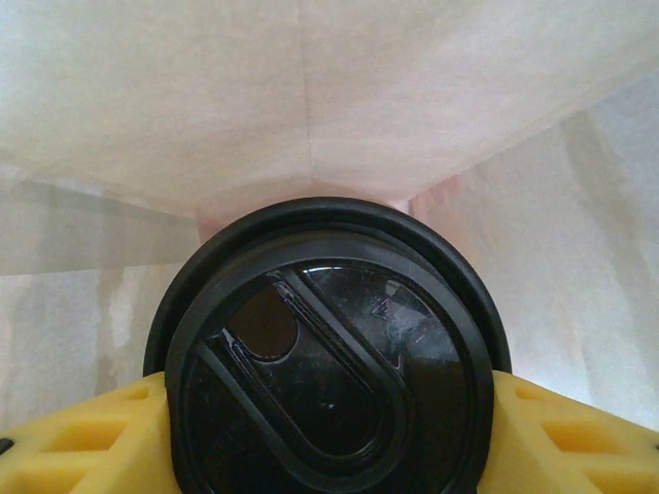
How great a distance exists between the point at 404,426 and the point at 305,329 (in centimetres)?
2.8

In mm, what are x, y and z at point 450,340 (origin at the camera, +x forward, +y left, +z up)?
(83, -26, -19)

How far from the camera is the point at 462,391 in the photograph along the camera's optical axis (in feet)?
0.27

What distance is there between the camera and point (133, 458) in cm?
6.5

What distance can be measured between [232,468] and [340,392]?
26mm

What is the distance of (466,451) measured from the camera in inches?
3.18

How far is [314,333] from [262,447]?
0.082 feet

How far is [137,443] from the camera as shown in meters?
0.07

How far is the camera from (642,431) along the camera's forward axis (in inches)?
2.62

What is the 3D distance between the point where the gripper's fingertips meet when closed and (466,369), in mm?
32

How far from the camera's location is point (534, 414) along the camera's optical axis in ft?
0.24

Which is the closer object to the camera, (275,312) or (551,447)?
(551,447)

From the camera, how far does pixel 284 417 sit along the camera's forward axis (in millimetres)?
83

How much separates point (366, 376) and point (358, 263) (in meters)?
0.02

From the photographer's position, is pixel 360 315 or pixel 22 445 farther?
pixel 360 315

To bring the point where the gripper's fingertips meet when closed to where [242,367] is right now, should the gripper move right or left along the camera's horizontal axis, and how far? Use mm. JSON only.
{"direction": "left", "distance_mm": 18}

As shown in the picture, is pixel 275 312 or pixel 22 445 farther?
pixel 275 312

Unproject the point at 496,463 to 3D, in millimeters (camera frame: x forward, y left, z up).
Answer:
(82, -35, -44)

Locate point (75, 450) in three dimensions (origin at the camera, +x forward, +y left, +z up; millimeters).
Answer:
(69, 43, -35)

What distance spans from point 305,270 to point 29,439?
0.05m

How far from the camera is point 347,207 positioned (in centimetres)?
9.4

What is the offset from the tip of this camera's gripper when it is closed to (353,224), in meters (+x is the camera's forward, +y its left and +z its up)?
(0.003, -0.006, 0.040)

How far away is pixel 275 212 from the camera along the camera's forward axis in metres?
0.09

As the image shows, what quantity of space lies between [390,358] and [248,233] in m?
0.04
